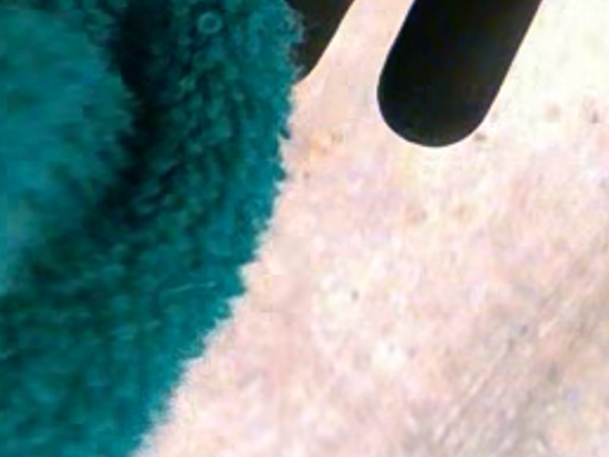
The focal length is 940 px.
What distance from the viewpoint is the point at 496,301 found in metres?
0.786

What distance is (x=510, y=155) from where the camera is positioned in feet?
2.662

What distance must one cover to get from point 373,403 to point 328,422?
42 millimetres

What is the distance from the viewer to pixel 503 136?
0.818 m

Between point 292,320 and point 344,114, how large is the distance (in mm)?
196

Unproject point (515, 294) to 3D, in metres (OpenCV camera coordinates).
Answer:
(0.162, 0.050, 0.781)

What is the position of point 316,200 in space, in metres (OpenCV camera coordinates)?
(0.009, -0.027, 0.871)

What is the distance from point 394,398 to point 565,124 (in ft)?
0.864

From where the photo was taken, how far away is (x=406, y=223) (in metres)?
0.831

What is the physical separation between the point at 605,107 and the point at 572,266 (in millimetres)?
133

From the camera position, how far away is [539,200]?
79.4 centimetres

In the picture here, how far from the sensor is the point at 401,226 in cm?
83.3

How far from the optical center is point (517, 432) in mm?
756

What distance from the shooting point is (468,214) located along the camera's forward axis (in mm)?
814

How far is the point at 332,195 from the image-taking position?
0.866 metres

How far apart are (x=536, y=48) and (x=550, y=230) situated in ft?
0.526

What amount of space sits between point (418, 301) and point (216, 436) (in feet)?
0.703

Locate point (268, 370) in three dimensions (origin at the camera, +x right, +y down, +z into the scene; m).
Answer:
(-0.033, 0.124, 0.846)
